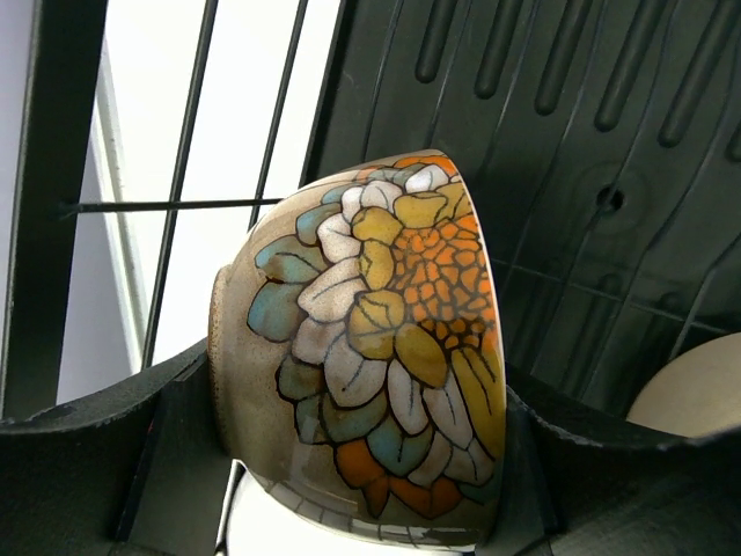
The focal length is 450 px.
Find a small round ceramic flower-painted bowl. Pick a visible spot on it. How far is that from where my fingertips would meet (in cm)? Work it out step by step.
Where the fingertips would meet: at (350, 334), depth: about 14.9 cm
Small round ceramic flower-painted bowl: at (356, 358), depth: about 8.8 cm
Forward = object depth - fingertip depth = 8.8 - 14.9 = -6.1 cm
Right of the fingertips: about 0.3 cm
Down from the fingertips: about -0.3 cm
Distance = sqrt(forward^2 + right^2 + down^2) = sqrt((-6.1)^2 + 0.3^2 + (-0.3)^2) = 6.1 cm
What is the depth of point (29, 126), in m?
0.09
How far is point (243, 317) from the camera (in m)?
0.10
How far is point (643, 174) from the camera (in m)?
0.21
